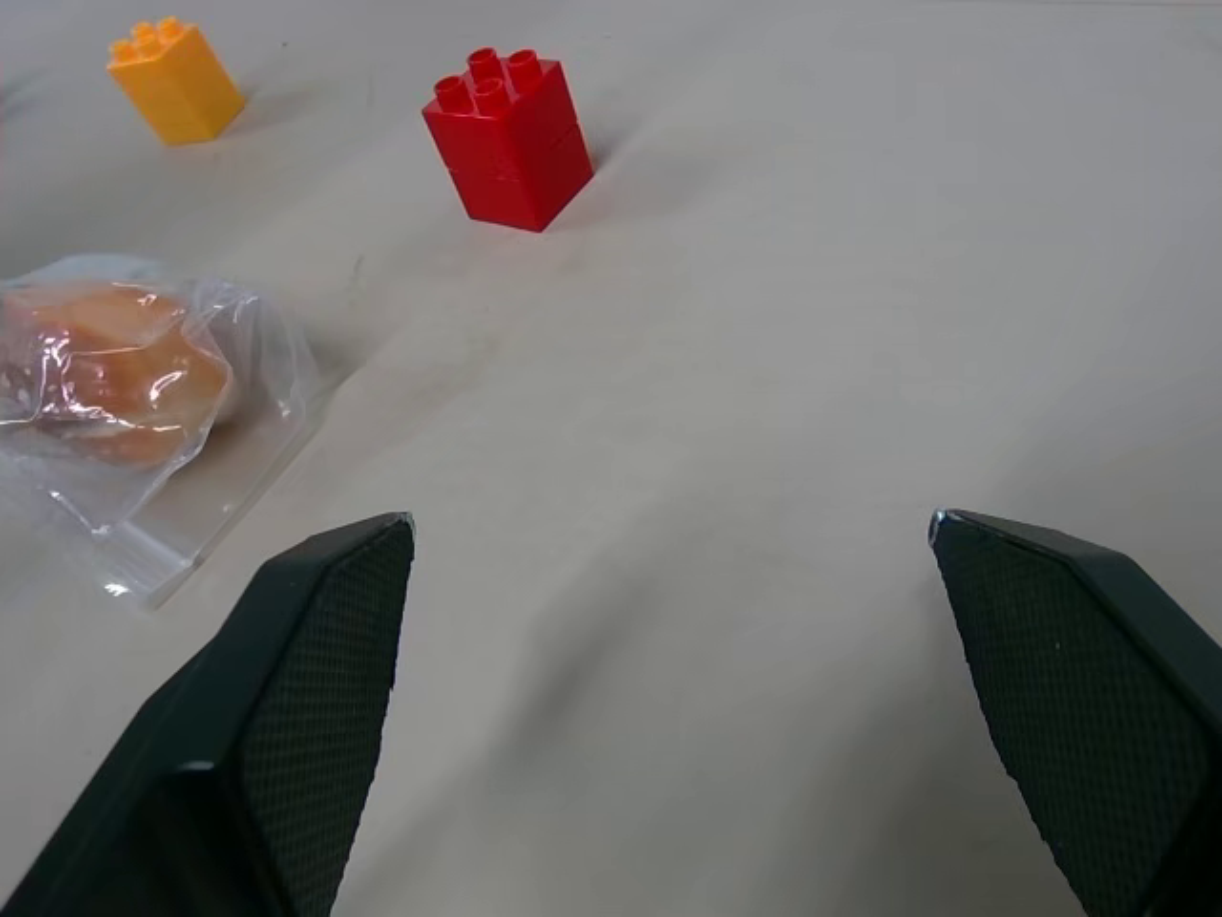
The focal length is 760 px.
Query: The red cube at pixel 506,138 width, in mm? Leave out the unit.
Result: 41
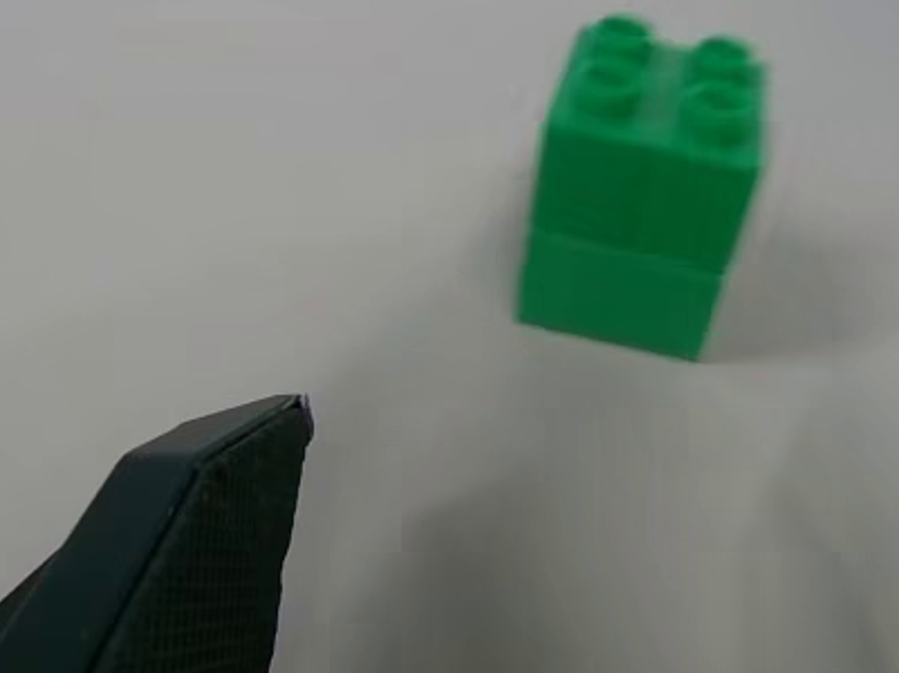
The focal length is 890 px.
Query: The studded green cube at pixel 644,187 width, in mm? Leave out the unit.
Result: 31
